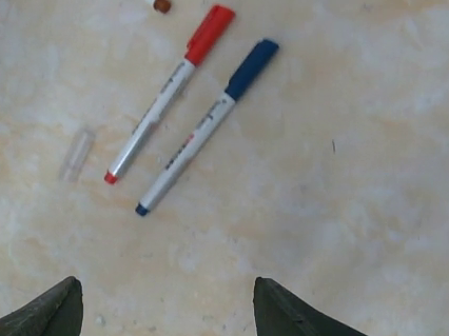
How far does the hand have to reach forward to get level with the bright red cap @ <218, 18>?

around 18.9 centimetres

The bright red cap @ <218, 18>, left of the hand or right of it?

right

